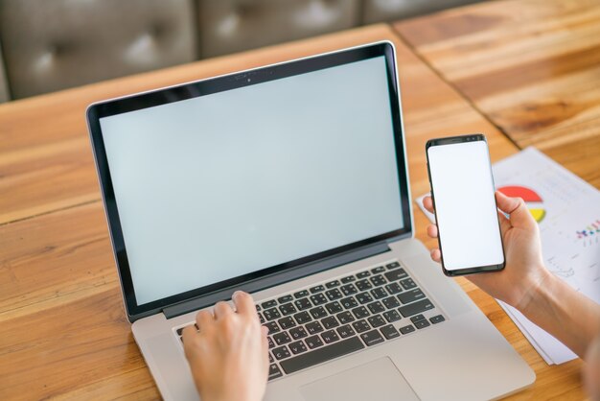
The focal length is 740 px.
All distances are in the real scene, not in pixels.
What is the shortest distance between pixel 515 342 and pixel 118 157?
1.84 ft

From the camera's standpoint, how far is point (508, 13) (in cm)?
158

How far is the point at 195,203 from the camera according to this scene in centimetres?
96

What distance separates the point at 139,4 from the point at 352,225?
0.99 meters

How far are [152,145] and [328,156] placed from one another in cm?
24

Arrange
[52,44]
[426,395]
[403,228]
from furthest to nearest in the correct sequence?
[52,44], [403,228], [426,395]

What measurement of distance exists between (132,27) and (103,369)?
3.58ft

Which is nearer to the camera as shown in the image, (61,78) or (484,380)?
(484,380)

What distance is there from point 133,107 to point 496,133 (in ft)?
2.19

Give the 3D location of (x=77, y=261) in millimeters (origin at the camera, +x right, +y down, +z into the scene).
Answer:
(-319, 87, 1056)

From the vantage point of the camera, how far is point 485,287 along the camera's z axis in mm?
991

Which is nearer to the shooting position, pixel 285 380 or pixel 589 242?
pixel 285 380

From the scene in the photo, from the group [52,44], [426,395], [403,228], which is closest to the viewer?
[426,395]

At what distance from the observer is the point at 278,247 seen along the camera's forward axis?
1.00 meters

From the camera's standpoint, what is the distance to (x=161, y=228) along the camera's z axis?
94 cm

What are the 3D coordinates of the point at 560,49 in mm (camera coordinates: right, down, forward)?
(520, -302, 1472)

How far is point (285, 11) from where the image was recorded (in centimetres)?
196

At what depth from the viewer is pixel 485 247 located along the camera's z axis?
97cm

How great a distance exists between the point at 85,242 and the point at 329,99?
415 millimetres

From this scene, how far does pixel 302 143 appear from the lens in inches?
39.4

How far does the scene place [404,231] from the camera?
41.6 inches

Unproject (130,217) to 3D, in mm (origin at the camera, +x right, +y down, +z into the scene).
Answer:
(-212, 21, 923)

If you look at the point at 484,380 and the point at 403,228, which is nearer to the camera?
the point at 484,380
